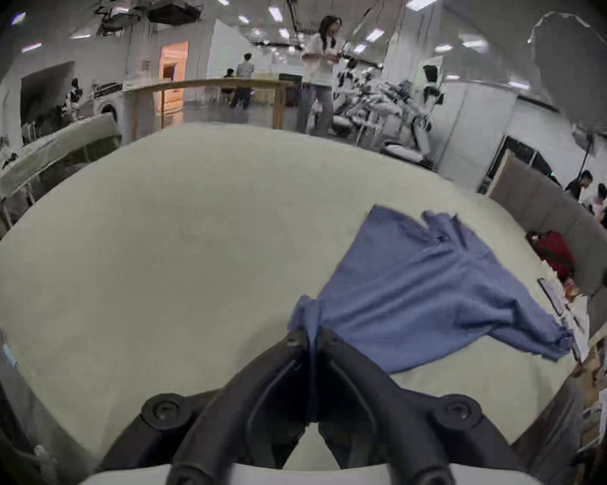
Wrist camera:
Question: If you stretched a string from the spot at pixel (270, 339) straight to the spot at pixel (157, 264), how long would it be?
Answer: 16.7 centimetres

Question: how far is the spot at pixel (410, 358) from the spot at pixel (399, 110) in real life
Answer: 402.9 centimetres

Question: What is the distance between the camera and the spot at pixel (197, 306)?
Answer: 18.5 centimetres

Question: Tell me how far into the scene the spot at pixel (270, 339) sits, measured from the camera.
Answer: 17.7 centimetres

Question: From this vantage point, how far off is the spot at pixel (399, 110)?
Answer: 288.1 centimetres

Question: What's the depth to the spot at pixel (410, 358)?
Answer: 15.3 centimetres

Question: Give me the difference in range between the spot at pixel (157, 264) and the spot at pixel (141, 316), the first being farther.
Answer: 5.4 centimetres

Question: Check: the spot at pixel (412, 349) nearer than 9.7 centimetres to camera?
Answer: No

